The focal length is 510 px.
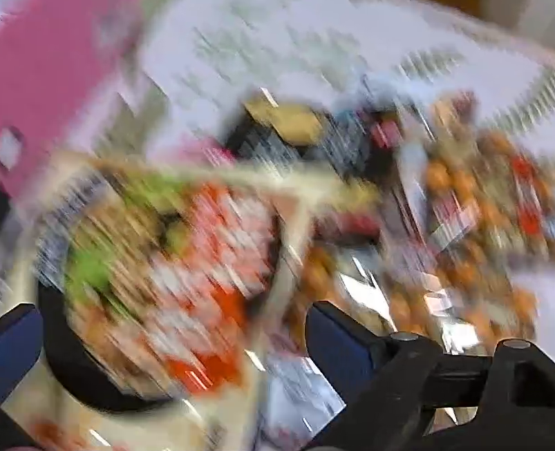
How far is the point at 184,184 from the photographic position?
8.93 inches

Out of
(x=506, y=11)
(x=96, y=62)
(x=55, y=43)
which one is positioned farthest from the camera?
(x=506, y=11)

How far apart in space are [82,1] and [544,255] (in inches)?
12.63

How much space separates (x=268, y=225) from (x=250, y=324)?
4.4 centimetres

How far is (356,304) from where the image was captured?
0.25m

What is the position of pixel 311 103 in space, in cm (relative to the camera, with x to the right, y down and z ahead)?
(2.5, -8.5, 35.8)

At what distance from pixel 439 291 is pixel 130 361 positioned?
156mm

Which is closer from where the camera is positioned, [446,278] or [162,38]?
[446,278]

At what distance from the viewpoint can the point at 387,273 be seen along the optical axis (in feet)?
0.85

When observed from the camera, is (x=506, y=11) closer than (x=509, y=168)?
No

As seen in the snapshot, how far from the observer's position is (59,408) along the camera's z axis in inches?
6.80

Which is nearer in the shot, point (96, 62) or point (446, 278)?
point (446, 278)

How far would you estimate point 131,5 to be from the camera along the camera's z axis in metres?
0.33

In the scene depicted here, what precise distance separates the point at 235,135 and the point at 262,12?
16.6cm

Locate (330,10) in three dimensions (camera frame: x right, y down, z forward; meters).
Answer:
(0.054, -0.191, 0.440)

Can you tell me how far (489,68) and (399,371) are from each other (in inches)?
16.70

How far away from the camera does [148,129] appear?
1.027ft

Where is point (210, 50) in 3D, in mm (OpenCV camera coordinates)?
(-48, -131, 372)

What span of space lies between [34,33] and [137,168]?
0.09 m

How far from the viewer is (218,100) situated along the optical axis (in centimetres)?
34.1

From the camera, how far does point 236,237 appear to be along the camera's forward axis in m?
0.21

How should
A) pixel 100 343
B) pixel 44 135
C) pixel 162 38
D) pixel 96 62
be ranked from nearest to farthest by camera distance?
pixel 100 343, pixel 44 135, pixel 96 62, pixel 162 38

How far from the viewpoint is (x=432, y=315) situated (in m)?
0.25
